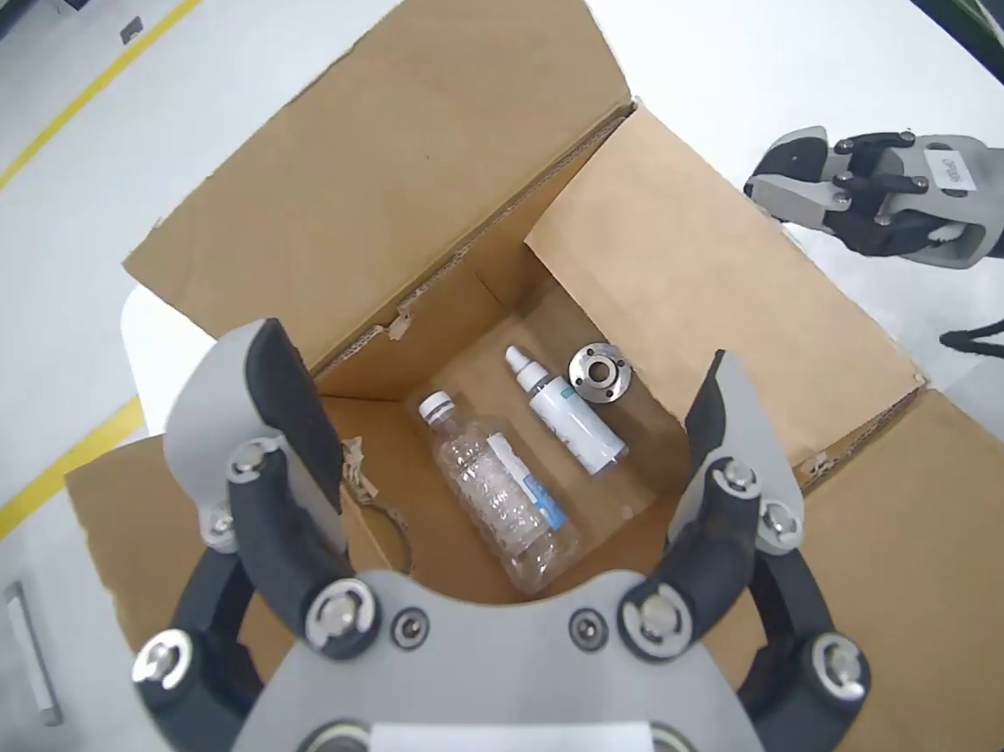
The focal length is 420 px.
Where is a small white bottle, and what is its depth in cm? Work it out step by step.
Pixel: (567, 419)
Edges: (506, 348), (611, 463)
Span in the image = √((611 - 506)² + (463 - 348)²) = 156 px
True span ≈ 13.7 cm
Depth = focal length × true span / span in the image = 420 × 13.7 / 156 = 36.9 cm
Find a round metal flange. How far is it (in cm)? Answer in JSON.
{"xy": [600, 374], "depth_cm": 38.2}
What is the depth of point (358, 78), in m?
0.226
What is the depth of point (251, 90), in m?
1.415
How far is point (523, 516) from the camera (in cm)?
37.3
